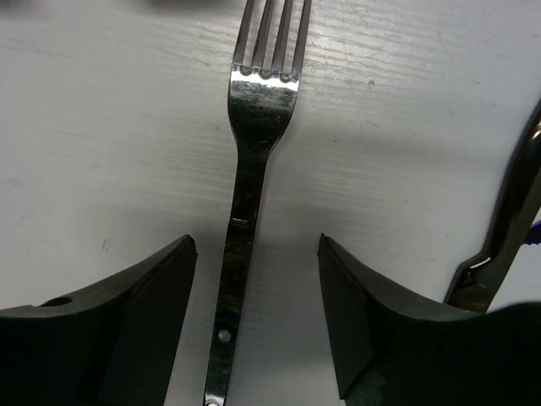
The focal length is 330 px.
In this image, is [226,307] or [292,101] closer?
[292,101]

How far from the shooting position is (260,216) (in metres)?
0.149

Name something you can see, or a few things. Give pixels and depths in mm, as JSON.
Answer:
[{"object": "silver fork", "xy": [245, 211], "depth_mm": 142}]

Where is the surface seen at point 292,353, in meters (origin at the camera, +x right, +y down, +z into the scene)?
(0.011, 0.074, 0.169)

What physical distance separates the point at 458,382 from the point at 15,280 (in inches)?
7.59

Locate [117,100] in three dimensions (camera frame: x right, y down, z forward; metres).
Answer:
(-0.064, -0.045, 0.137)

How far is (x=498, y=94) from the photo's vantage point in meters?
0.131

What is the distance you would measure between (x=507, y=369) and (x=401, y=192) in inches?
4.41

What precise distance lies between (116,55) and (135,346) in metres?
0.112

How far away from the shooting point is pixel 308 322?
16.3cm

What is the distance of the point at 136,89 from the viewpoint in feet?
0.445

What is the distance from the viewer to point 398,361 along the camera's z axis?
0.202 feet

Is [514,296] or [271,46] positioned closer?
[271,46]

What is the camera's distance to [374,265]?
0.504ft

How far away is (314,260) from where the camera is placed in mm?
154

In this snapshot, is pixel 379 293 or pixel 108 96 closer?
pixel 379 293

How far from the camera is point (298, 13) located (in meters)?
0.126

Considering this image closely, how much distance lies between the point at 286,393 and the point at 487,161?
0.150 metres
